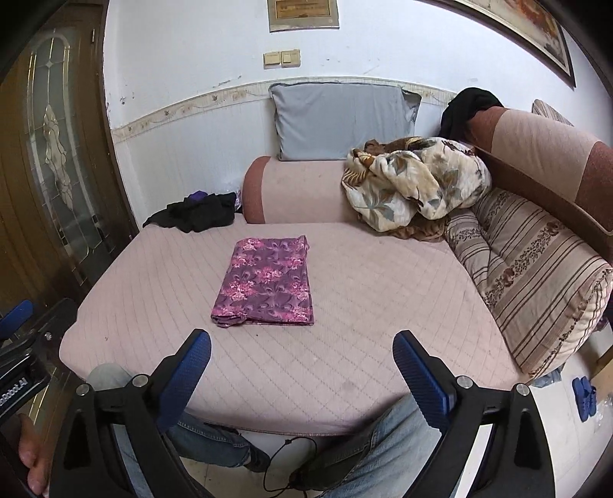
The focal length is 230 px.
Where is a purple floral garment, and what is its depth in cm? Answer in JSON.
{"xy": [264, 287], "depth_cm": 55.7}
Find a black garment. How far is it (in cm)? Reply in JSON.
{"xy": [188, 215], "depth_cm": 86.4}
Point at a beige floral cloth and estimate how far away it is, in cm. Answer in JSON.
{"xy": [437, 175], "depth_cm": 64.1}
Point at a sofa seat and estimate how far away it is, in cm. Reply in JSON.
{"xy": [320, 379], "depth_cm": 39.4}
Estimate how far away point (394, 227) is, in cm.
73.6
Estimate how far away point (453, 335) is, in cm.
42.4
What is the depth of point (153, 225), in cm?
93.4
